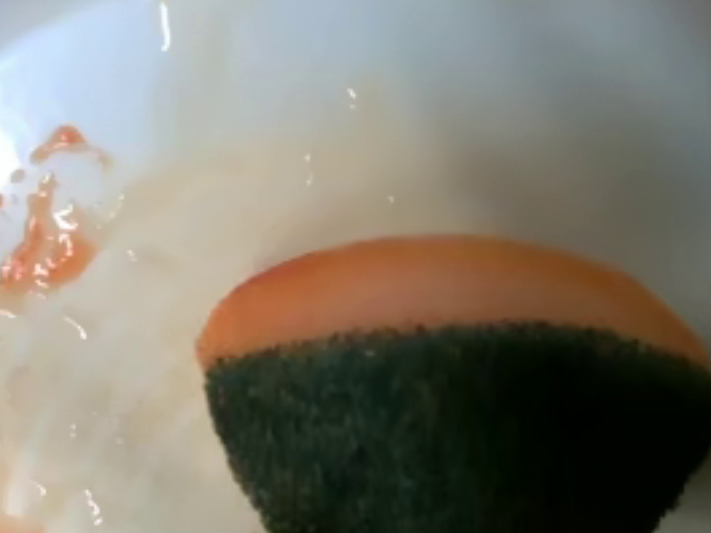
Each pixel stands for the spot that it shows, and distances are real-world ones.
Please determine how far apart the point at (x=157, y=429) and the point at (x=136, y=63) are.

46 mm

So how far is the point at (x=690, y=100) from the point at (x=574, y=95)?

16 mm

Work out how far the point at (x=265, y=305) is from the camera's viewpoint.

104 mm

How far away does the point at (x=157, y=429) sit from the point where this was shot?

116 mm

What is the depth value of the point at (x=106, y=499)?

117 mm

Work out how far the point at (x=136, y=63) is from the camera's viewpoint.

108 mm

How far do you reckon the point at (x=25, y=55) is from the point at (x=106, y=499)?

56 mm

